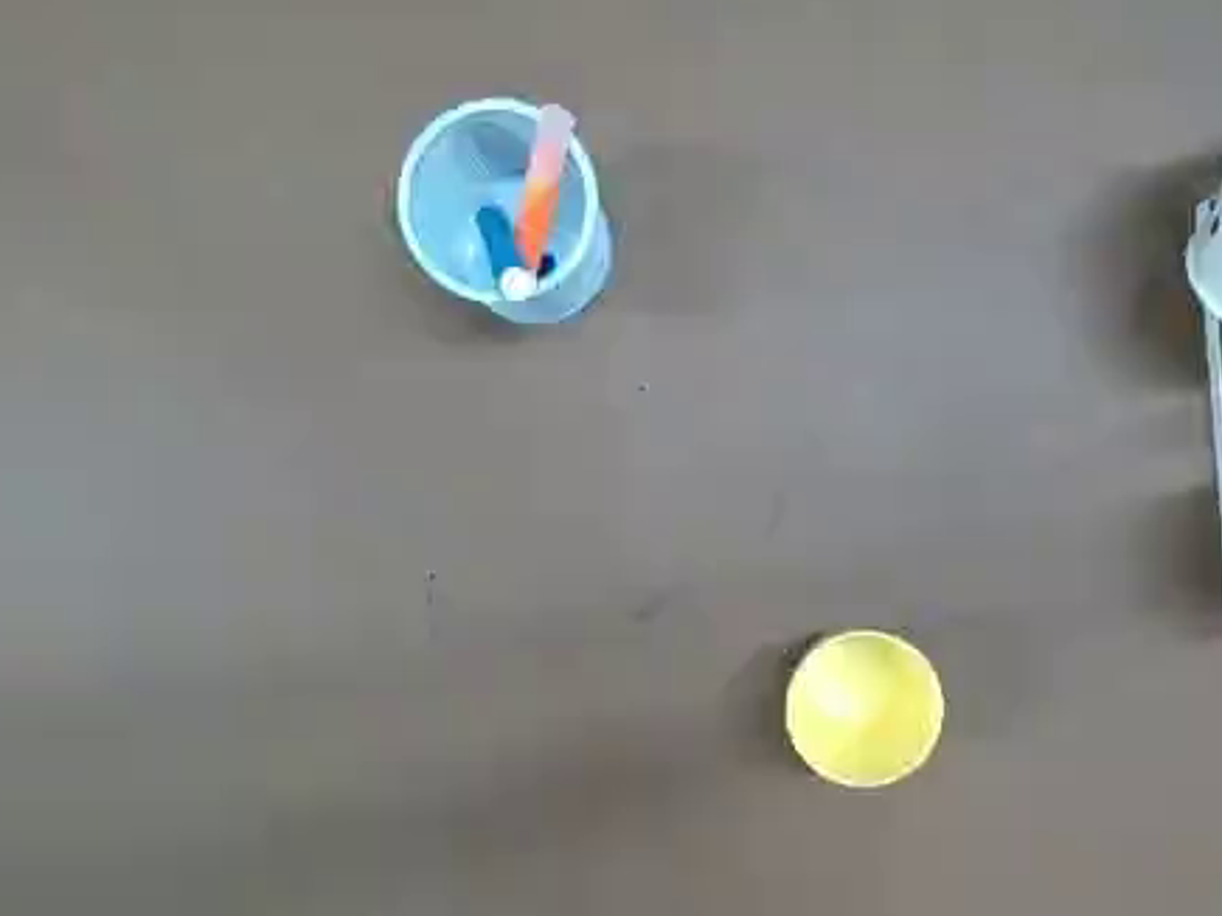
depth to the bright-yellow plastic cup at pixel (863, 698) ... 54.5cm.
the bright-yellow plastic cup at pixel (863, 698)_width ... 7.7cm.
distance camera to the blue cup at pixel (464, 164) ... 51.7cm.
